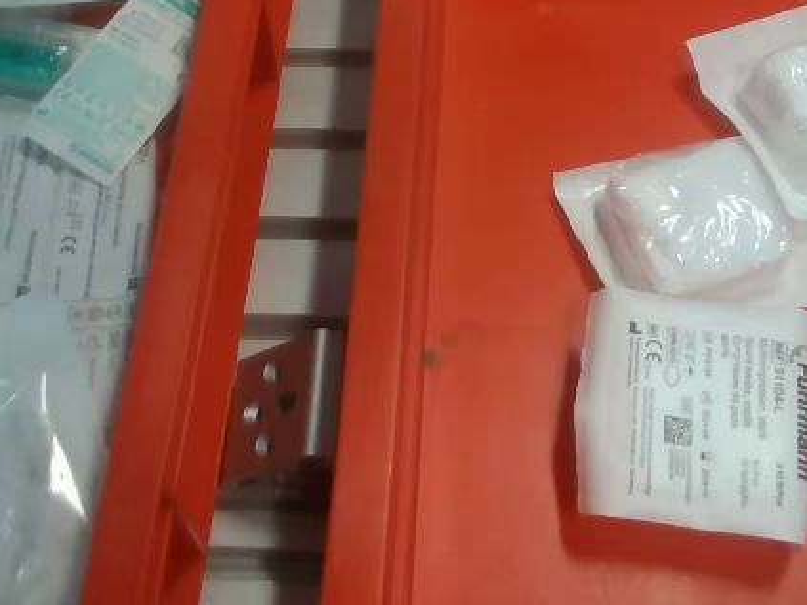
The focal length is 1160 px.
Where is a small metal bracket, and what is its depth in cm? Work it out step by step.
Pixel: (289, 386)
Edges: (277, 471), (289, 342)
Size in the image = sqrt((289 - 277)**2 + (471 - 342)**2) = 130 px
Physical size ~ 4.0 cm
Depth = focal length * physical size / size in the image = 1160 * 4.0 / 130 = 35.7 cm
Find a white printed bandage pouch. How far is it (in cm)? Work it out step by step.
Pixel: (699, 415)
Edges: (687, 525), (712, 305)
Size in the image = sqrt((712 - 687)**2 + (525 - 305)**2) = 221 px
Physical size ~ 6.8 cm
Depth = focal length * physical size / size in the image = 1160 * 6.8 / 221 = 35.7 cm
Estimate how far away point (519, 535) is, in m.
0.36
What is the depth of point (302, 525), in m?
0.37
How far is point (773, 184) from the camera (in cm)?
41.6
